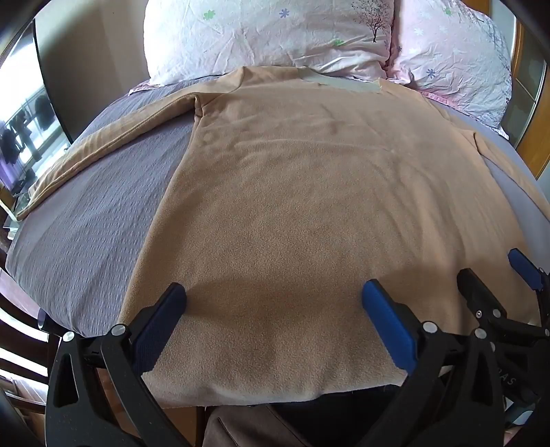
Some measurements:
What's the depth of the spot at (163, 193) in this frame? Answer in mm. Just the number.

151

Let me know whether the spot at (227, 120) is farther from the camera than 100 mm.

yes

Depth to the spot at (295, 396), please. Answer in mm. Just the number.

78

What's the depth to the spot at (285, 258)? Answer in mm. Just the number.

119

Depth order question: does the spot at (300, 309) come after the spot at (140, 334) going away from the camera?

yes

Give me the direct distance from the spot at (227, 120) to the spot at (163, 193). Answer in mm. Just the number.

110

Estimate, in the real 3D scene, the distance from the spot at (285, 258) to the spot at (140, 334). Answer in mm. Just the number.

84

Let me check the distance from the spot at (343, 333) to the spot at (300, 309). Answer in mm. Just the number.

26

